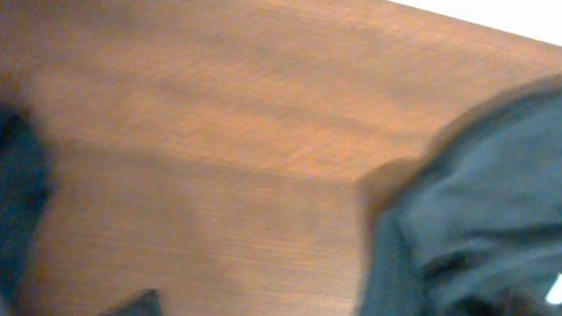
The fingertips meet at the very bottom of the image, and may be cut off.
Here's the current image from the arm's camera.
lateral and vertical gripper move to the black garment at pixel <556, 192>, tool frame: 17.7cm to the right, 6.9cm down
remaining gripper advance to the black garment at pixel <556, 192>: 18.9cm
